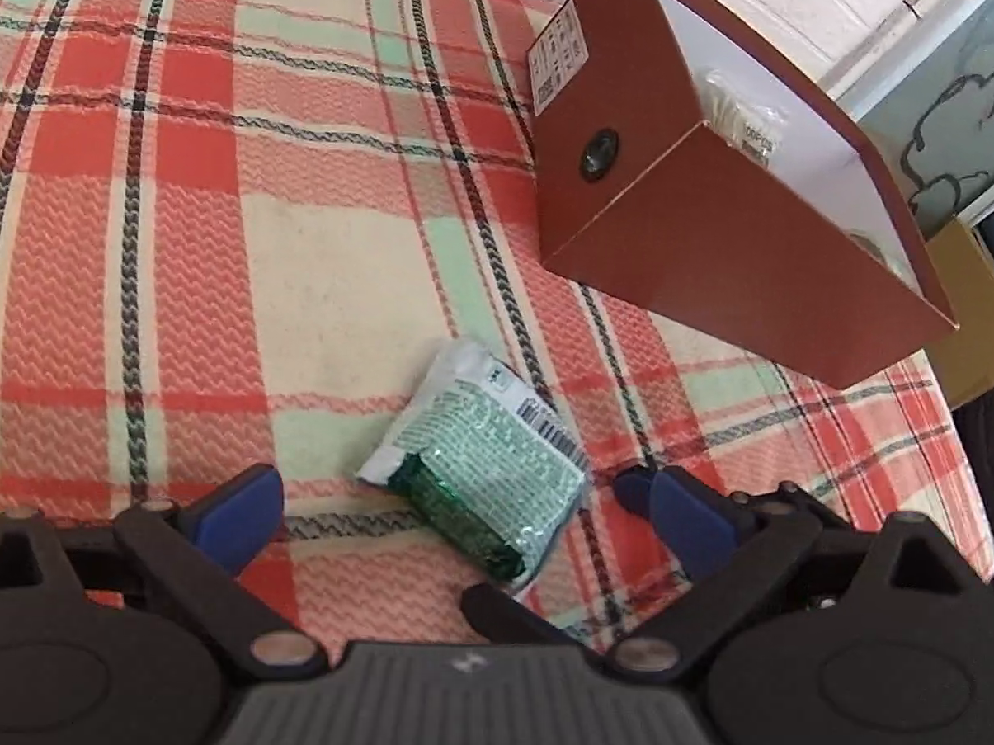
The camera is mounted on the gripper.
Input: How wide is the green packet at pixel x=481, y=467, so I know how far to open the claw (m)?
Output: 0.061 m
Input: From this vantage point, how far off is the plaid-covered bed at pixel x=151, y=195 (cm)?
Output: 18.9 cm
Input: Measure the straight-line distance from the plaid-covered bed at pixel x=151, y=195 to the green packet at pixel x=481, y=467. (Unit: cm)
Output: 14.2 cm
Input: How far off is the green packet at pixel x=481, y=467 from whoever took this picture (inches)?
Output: 6.8 in
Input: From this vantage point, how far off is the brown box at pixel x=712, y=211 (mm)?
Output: 231 mm
